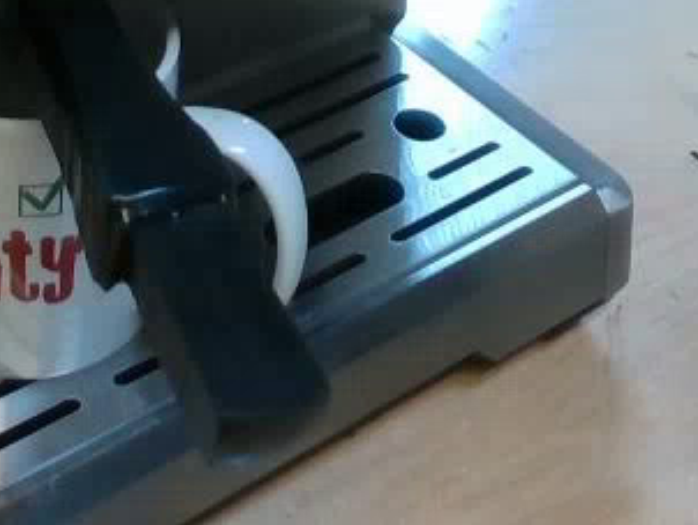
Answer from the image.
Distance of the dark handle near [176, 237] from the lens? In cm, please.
Around 24.1 cm.

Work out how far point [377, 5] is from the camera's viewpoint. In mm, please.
Around 538 mm.

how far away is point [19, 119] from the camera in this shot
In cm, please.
Around 32.3 cm.

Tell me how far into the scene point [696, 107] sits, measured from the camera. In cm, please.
Around 63.0 cm.

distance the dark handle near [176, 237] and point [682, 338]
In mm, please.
Around 323 mm.

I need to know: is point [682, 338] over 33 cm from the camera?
Yep.

